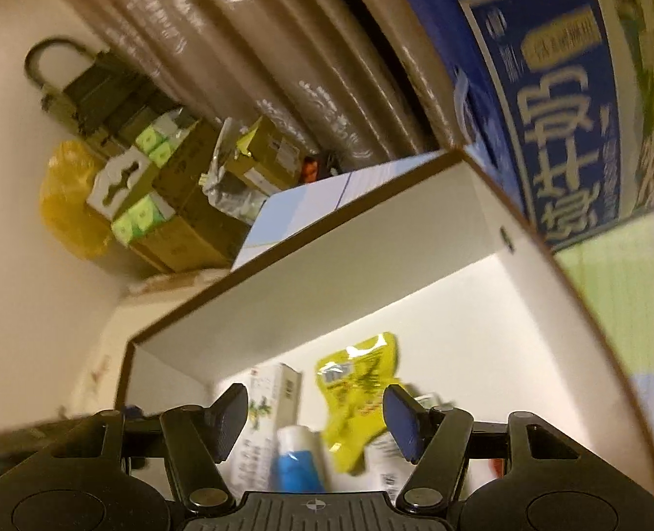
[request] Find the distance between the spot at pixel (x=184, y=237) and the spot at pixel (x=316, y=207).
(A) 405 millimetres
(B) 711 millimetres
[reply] (B)
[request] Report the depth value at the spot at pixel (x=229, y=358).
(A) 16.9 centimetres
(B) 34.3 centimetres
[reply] (B)
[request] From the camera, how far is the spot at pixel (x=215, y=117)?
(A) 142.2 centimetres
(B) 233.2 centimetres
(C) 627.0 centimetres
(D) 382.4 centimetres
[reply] (A)
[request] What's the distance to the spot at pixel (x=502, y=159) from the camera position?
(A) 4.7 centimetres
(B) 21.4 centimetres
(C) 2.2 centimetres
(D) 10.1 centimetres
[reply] (B)
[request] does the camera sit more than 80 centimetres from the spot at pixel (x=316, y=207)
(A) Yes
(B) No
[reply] (B)
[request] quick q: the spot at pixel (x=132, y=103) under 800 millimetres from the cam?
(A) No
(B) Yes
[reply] (A)
